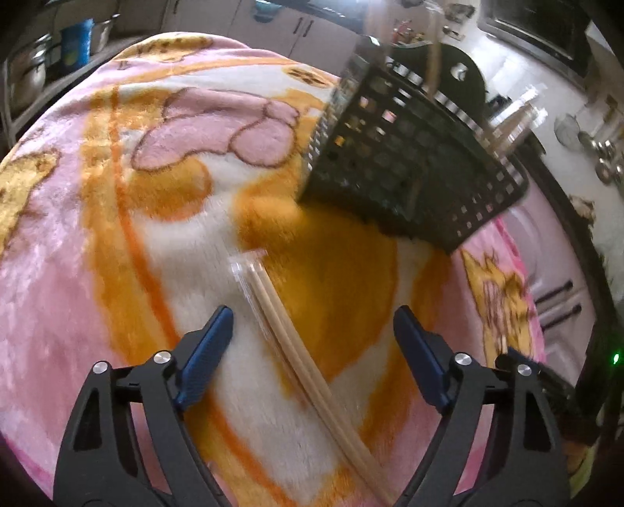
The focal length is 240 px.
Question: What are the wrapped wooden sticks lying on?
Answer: A patterned fuzzy blanket

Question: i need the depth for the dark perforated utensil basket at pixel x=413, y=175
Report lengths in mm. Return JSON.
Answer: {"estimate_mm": 153}

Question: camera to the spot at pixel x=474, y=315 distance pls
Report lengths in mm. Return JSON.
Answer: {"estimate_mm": 194}

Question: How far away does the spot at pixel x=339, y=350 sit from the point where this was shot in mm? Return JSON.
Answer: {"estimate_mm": 124}

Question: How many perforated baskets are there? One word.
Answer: One

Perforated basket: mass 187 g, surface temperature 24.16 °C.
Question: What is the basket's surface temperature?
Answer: 24.16 °C

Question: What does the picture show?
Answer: A gripper with two fingers reaches toward wrapped wooden sticks on a colourful fuzzy blanket, with a dark perforated basket behind them and a kitchen in the background.

